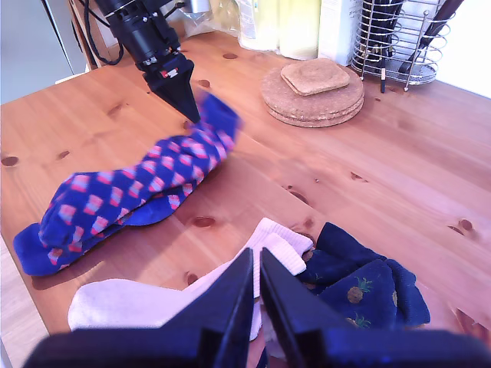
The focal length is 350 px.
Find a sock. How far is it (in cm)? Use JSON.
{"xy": [90, 206], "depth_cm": 38.4}
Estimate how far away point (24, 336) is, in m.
0.356
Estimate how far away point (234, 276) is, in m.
0.105
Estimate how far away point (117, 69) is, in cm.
78.1
